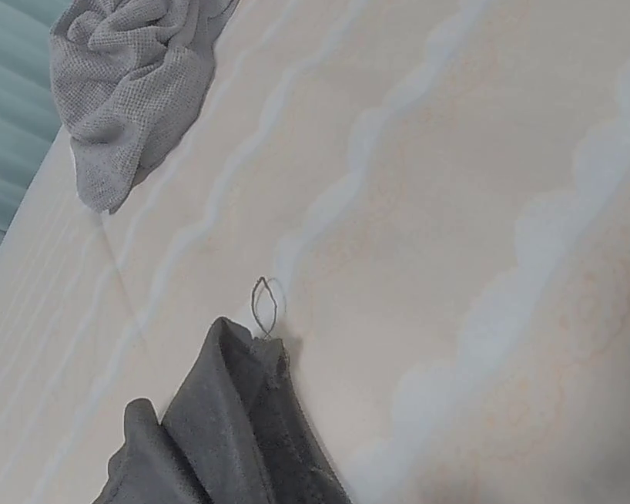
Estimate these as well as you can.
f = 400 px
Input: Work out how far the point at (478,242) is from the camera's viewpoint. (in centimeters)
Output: That's 11 cm.
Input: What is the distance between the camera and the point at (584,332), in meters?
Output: About 0.08 m.
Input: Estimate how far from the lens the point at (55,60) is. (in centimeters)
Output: The camera is 27 cm from the point at (55,60).
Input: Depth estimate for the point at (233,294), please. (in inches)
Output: About 7 in.
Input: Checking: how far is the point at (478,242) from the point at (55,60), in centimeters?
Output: They're about 33 cm apart.
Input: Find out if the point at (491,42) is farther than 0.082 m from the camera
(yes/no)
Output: Yes.
